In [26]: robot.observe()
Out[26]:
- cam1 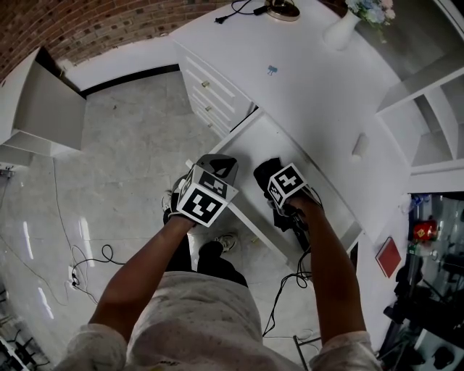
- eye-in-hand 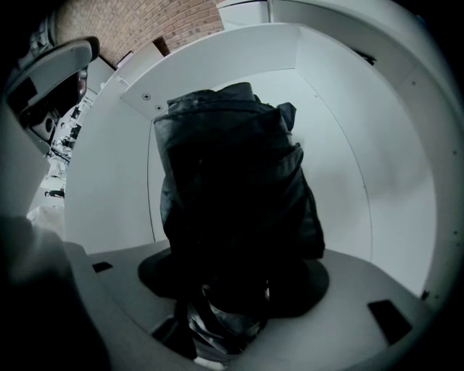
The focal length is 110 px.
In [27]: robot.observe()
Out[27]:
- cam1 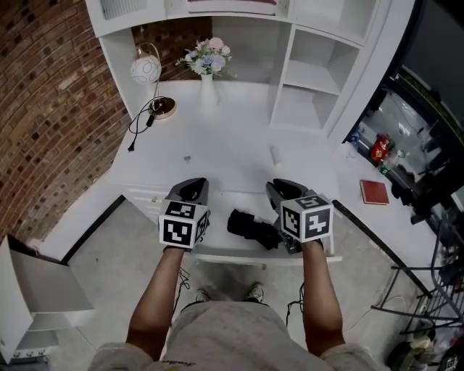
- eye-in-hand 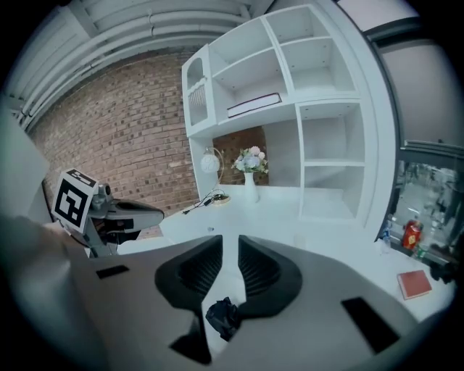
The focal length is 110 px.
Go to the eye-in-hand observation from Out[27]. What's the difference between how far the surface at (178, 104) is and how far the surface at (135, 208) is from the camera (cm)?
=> 68.9
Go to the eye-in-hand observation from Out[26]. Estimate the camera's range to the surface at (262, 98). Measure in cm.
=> 12.7
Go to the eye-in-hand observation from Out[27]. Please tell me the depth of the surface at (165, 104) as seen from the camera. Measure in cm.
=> 82.2
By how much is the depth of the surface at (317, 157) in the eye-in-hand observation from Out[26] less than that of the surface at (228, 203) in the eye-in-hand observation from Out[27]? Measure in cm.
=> 66.2
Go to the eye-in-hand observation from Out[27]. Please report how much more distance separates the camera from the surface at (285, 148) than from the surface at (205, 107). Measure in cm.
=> 39.8
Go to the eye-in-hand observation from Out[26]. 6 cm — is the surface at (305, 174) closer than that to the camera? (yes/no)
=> No.
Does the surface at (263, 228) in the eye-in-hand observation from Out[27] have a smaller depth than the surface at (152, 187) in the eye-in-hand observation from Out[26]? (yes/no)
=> No.
